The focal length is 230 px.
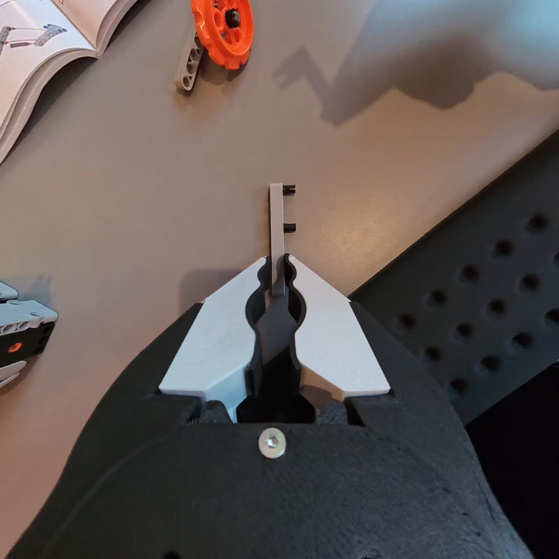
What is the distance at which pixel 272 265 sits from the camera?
15.2 centimetres

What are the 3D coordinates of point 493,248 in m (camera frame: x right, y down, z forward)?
(0.117, -0.017, 0.128)

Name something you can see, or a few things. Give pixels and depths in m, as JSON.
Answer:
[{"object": "grey block assembly", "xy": [21, 329], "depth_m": 0.144}, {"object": "grey table", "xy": [127, 187], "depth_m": 0.158}, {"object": "open booklet", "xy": [45, 45], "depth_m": 0.138}, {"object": "short grey beam", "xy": [189, 65], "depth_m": 0.145}, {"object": "black perforated board", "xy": [484, 302], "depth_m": 0.130}, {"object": "orange wheel", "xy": [225, 28], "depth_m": 0.130}]

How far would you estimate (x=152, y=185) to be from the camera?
0.157m

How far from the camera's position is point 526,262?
0.418 feet

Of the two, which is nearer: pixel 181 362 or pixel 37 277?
pixel 181 362

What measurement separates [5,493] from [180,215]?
24.4cm

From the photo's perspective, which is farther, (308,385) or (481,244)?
(481,244)

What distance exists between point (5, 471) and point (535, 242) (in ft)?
1.246

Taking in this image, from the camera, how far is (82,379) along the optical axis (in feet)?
0.547

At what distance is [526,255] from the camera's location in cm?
12.7

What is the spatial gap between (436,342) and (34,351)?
257 mm

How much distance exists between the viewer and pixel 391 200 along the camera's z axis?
15.0 centimetres

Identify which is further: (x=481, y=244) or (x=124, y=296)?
(x=124, y=296)

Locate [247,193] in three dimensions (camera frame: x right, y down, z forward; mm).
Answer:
(-21, -57, 155)

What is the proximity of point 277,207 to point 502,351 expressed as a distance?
153 millimetres

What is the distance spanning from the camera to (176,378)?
2.65 inches

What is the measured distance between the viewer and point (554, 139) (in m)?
0.137
